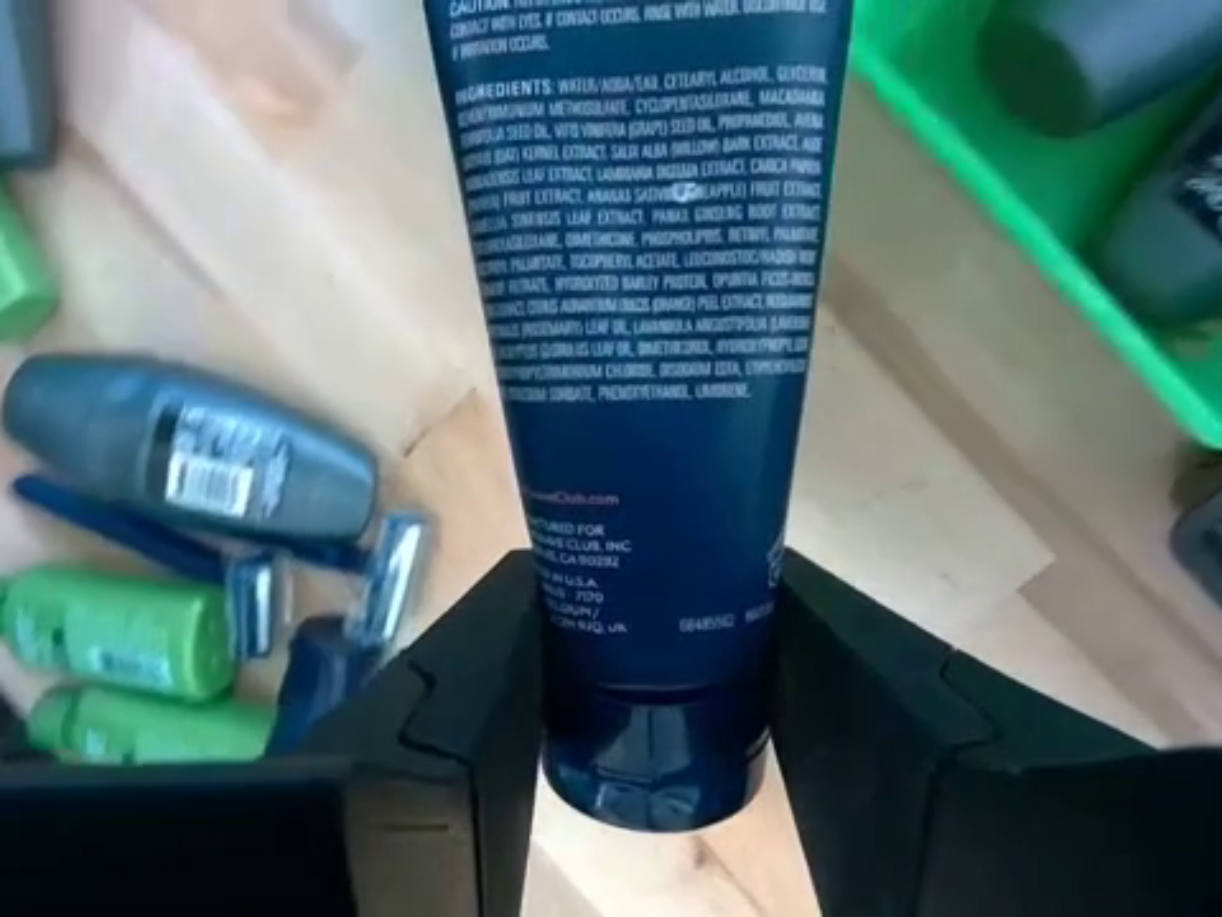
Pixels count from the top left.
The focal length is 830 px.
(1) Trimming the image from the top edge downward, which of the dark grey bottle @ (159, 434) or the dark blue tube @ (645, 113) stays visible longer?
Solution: The dark grey bottle
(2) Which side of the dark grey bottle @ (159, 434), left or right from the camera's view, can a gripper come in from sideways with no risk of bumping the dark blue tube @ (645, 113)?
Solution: Left
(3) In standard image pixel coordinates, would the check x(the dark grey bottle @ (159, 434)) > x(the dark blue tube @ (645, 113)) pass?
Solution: No
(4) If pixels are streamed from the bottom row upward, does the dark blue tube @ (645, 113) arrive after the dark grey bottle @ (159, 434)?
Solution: Yes
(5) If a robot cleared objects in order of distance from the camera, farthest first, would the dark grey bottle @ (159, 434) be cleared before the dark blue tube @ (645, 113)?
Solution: Yes
